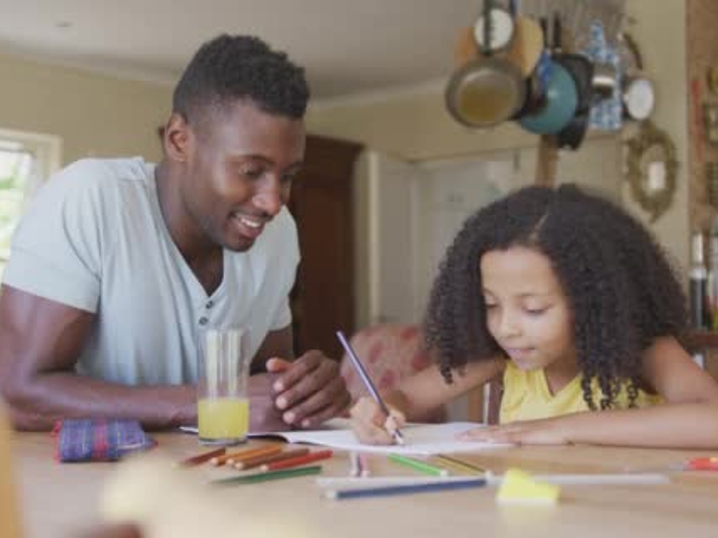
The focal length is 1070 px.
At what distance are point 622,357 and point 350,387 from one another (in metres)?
1.14

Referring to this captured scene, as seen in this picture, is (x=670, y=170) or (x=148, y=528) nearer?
(x=148, y=528)

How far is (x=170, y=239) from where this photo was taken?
167 centimetres

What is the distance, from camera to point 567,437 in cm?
128

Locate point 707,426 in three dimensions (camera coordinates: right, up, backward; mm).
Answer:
(417, -188, -1288)

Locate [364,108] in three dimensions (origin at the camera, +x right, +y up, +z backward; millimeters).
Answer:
(38, 1209, -8027)

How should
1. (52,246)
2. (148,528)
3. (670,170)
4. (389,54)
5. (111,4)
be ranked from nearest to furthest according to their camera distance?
(148,528), (52,246), (670,170), (111,4), (389,54)

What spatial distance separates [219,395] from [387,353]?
1454 millimetres

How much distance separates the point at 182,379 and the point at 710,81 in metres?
3.80

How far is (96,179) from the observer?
5.33ft

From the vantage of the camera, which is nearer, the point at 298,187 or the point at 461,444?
the point at 461,444

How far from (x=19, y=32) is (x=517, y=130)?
321cm

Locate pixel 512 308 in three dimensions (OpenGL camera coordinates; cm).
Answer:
(22, -6, -154)

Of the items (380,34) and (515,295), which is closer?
(515,295)

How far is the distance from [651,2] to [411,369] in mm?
2880

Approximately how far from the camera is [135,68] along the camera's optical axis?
7028mm

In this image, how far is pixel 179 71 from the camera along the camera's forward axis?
283 inches

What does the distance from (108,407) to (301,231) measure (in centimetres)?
592

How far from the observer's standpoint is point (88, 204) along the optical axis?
158 centimetres

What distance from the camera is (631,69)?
15.9ft

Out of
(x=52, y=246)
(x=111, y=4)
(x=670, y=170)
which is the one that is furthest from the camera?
(x=111, y=4)

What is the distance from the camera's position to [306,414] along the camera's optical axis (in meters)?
1.42

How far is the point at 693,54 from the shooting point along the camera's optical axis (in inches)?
187
